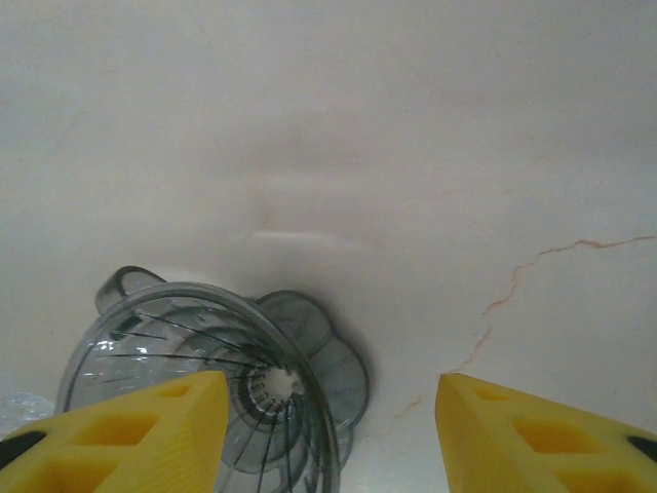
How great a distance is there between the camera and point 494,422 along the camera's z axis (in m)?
0.07

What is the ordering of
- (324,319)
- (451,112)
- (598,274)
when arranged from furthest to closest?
(324,319) > (451,112) > (598,274)

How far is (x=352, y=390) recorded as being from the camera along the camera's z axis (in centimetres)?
19.0

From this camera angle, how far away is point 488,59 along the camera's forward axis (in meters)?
0.16

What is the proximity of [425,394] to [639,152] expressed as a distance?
0.12 m

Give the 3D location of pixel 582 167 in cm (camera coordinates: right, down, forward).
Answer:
(9.5, -2.9, 14.8)

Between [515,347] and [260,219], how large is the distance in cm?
13.3

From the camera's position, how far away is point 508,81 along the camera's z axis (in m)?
0.16

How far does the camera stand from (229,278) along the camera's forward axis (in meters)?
0.22

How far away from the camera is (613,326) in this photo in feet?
0.48

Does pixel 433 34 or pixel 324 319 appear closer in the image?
pixel 433 34

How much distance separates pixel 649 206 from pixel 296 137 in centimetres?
14.7

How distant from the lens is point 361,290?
18.8cm

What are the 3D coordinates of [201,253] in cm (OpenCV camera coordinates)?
(-7.1, 0.4, 23.0)

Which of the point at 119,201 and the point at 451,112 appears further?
the point at 119,201

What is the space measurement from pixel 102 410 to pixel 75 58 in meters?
0.29

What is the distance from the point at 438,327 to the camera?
0.569 feet
